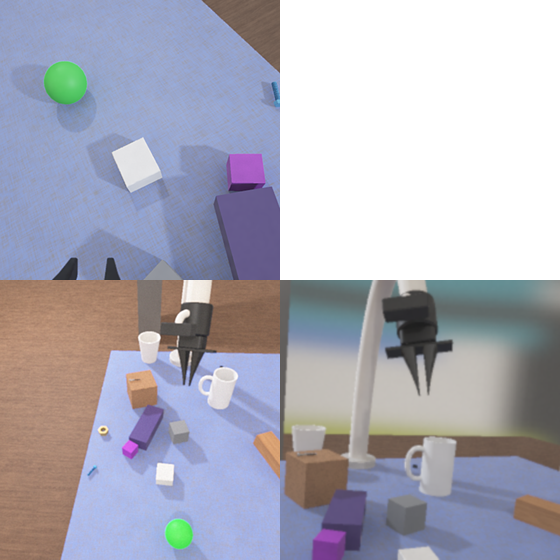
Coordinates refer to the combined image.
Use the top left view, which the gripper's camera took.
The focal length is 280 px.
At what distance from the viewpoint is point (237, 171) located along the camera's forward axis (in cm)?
28.7

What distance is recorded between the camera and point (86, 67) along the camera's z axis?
16.47 inches

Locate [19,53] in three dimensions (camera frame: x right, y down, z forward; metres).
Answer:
(-0.197, -0.142, 0.456)

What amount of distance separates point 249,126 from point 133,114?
0.14m

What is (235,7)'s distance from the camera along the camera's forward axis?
134.3 cm

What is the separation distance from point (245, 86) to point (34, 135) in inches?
11.12

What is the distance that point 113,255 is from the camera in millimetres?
299

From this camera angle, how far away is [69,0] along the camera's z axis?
49.3 centimetres

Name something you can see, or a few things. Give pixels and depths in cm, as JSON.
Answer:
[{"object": "cube", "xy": [245, 172], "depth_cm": 28.6}, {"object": "block", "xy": [256, 236], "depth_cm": 25.5}, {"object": "bolt", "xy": [276, 95], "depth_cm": 34.2}, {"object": "ball", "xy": [65, 82], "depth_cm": 34.8}]

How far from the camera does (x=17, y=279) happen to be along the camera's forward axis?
30.4 centimetres

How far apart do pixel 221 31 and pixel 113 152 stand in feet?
0.77

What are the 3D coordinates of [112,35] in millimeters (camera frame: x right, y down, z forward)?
(-44, -162, 438)

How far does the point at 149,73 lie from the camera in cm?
39.5

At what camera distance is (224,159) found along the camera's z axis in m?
0.33
